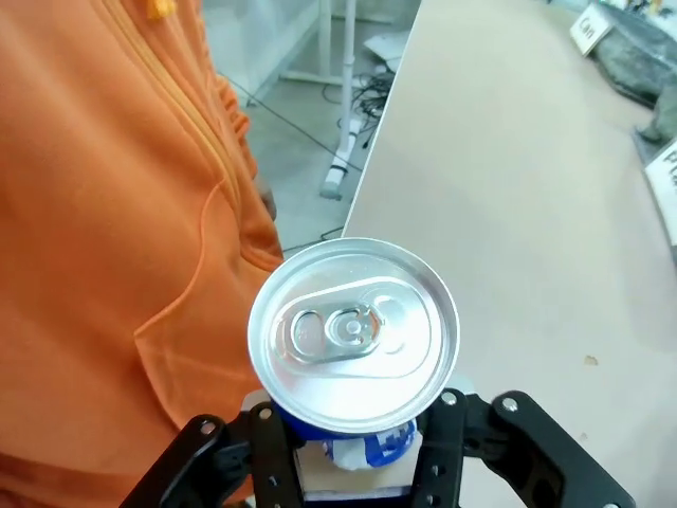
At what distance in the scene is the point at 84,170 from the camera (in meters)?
0.119

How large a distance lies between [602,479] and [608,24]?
2.134 feet

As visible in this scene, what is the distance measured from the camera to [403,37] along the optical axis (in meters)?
2.100

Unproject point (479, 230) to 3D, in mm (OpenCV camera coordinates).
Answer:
(106, -23, 276)

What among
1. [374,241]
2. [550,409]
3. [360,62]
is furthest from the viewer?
[360,62]

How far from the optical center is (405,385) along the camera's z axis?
0.324 ft

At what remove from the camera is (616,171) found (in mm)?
322

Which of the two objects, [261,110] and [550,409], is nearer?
[550,409]

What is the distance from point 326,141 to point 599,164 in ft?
4.620

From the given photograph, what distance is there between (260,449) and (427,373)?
0.162 ft

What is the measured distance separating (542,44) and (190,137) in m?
0.575

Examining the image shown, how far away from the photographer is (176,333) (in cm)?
16.3

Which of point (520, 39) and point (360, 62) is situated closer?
point (520, 39)

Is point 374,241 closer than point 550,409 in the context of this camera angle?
Yes

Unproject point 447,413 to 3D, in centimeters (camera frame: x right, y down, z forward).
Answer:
(3.0, 4.3, 9.9)

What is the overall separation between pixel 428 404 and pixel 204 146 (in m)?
0.153

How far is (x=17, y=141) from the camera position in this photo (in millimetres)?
93

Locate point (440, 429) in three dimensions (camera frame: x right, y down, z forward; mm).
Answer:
(27, 45, 93)

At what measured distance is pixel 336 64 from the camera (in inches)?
78.19

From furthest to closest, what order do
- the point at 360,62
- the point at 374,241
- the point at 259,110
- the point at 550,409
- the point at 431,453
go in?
the point at 360,62 > the point at 259,110 > the point at 550,409 > the point at 374,241 > the point at 431,453

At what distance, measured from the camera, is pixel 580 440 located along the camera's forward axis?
19.0cm

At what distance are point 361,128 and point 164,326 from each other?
1.638 metres

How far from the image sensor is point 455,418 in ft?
0.315
